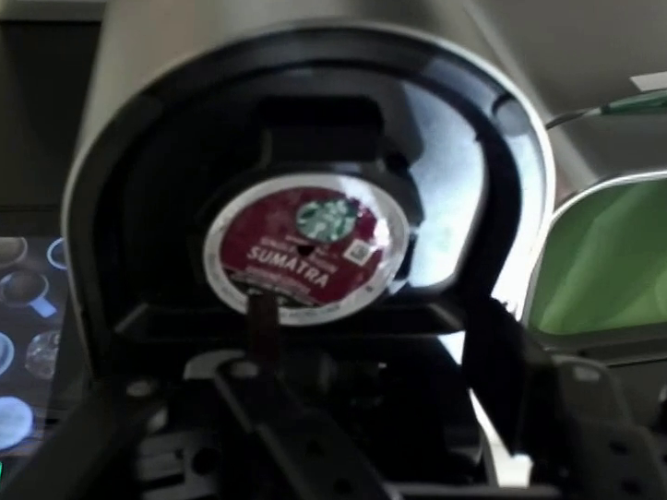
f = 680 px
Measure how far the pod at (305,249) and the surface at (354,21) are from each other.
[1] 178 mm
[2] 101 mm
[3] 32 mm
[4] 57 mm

[4] 57 mm

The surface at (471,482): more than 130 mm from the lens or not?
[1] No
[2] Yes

[2] Yes

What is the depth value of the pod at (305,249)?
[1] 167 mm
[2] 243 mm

[1] 167 mm

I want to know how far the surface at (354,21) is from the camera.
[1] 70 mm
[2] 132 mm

[2] 132 mm

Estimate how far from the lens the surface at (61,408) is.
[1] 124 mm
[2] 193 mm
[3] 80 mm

[2] 193 mm

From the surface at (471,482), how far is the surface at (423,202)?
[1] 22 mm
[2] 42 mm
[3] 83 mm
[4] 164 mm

[3] 83 mm

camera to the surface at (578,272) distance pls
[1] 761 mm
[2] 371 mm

[2] 371 mm

